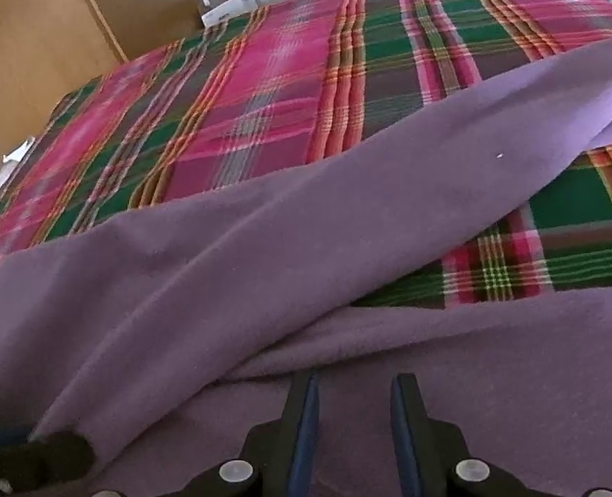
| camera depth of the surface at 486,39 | 0.28 m |
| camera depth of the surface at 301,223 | 0.17 m |
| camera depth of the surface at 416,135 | 0.18 m |
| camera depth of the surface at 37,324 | 0.18 m |
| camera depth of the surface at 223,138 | 0.30 m |
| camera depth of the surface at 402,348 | 0.14 m |
